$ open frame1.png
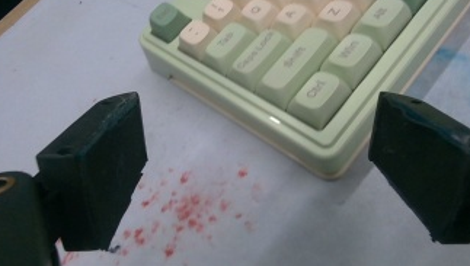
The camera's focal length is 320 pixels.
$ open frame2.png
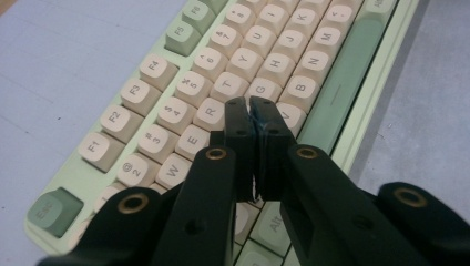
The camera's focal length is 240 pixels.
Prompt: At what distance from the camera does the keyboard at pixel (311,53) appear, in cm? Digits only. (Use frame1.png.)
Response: 14

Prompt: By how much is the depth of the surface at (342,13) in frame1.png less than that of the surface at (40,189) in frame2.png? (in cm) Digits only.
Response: 3

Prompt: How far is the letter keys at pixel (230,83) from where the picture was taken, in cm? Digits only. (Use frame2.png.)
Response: 14

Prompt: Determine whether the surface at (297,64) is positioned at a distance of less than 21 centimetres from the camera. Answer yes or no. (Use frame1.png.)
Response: yes

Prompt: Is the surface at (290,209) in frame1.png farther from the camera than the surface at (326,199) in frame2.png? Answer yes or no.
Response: yes

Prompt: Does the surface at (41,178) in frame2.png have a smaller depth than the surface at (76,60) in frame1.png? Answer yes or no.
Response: yes

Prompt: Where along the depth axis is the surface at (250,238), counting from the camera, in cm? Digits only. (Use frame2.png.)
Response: 11

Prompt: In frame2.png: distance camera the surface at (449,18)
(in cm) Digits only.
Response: 16

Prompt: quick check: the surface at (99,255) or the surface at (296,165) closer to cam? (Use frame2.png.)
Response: surface at (99,255)

